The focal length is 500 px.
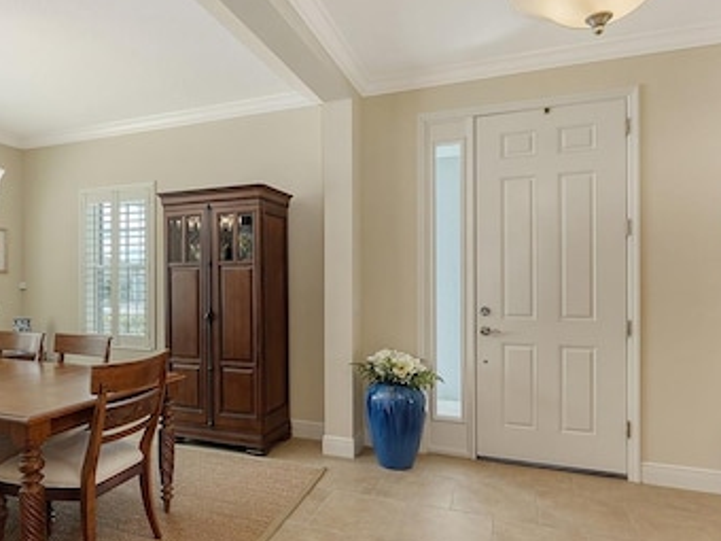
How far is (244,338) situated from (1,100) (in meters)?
2.76

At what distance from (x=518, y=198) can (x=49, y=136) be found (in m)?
4.32

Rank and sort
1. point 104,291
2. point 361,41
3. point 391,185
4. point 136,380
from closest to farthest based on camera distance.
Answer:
point 136,380
point 361,41
point 391,185
point 104,291

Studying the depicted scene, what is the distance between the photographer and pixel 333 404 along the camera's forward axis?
11.6 ft

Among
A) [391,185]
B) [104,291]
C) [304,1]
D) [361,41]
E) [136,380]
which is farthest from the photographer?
[104,291]

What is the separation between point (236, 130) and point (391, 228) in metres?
1.60

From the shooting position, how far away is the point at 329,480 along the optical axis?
3.08 meters

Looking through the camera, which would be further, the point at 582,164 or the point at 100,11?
the point at 582,164

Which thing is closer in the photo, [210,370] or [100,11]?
[100,11]

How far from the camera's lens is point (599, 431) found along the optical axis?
332 centimetres

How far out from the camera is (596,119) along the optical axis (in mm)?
3334

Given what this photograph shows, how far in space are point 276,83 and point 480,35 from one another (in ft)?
4.80

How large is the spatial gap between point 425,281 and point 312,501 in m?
1.62

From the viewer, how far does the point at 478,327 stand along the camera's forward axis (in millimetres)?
3525

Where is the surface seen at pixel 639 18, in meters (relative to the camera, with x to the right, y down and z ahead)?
(1.49, -1.38, 3.01)

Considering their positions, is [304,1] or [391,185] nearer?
[304,1]

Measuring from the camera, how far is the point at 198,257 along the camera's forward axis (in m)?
3.67

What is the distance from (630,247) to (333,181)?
1.89m

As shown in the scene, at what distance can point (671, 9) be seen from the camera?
2.95 meters

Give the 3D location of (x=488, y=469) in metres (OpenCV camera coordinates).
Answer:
(0.79, 1.28, 3.33)

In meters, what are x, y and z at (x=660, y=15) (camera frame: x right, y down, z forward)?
(1.60, -1.39, 3.01)

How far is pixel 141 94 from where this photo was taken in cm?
378

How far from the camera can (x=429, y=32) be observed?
3.06 m
